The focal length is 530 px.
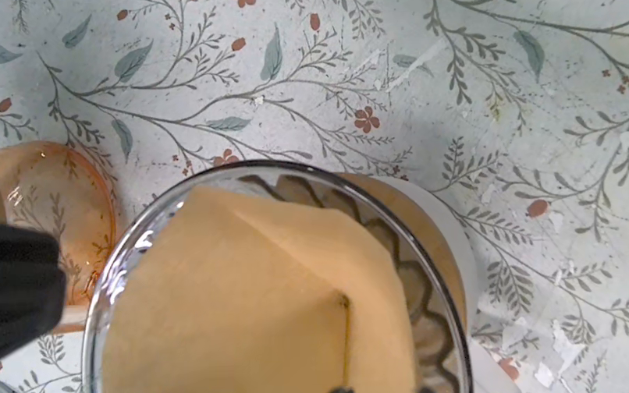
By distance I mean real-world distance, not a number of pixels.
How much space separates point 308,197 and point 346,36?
0.562 ft

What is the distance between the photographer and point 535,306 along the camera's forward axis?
26.8 cm

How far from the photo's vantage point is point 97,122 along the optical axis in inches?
13.80

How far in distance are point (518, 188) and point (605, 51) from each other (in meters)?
0.081

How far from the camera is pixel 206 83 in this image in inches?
12.78

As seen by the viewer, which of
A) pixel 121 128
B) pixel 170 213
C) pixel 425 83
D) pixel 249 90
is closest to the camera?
pixel 170 213

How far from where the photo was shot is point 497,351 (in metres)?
0.276

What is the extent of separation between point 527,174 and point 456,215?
4.2 centimetres

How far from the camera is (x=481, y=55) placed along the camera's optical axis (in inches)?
10.61

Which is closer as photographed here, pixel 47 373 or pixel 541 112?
pixel 541 112

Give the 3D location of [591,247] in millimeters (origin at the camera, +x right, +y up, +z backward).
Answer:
(142, -24, -257)

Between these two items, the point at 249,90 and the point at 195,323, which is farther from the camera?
the point at 249,90

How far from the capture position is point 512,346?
27.3 centimetres

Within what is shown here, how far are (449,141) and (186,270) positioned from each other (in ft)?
0.544

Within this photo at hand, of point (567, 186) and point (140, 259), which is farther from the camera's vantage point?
point (567, 186)

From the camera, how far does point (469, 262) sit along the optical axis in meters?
0.277

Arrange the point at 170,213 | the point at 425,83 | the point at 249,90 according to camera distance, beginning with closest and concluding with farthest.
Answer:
the point at 170,213, the point at 425,83, the point at 249,90

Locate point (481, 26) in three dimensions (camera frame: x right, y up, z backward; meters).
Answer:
(0.091, 0.087, -0.269)

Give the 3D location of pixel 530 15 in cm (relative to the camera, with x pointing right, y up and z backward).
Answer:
(11.6, 9.1, -26.0)

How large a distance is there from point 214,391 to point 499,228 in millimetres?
164

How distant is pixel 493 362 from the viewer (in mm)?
275

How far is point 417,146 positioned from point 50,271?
0.211 metres

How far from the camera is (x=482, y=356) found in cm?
27.6
